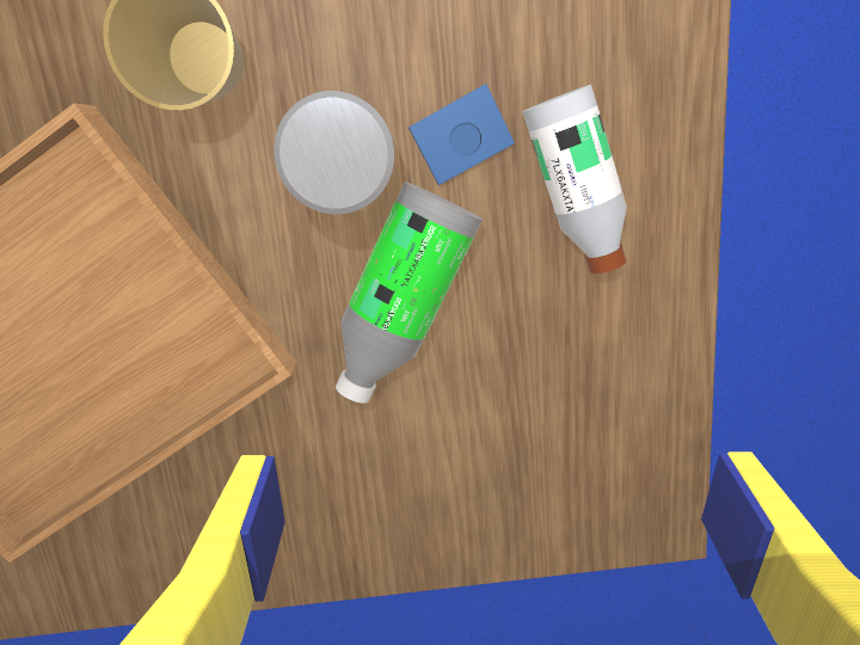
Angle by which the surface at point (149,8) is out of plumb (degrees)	9
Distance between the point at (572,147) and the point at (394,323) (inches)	7.1
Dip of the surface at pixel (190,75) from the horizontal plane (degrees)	0
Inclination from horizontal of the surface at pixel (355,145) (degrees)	0
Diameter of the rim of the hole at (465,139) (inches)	1.0
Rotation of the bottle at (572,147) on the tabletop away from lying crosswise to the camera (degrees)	69
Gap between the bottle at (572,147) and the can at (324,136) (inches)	3.9
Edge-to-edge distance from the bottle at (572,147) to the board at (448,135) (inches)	0.5
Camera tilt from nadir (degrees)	17
